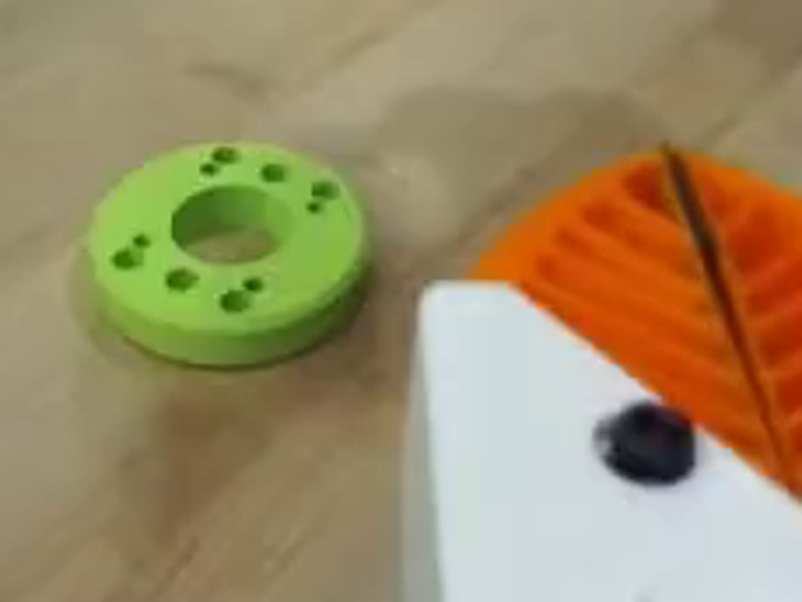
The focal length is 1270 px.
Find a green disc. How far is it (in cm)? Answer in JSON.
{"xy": [232, 225], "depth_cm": 42.6}
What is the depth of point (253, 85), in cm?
50.2
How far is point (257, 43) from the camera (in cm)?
52.5
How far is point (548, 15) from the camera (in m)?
0.55
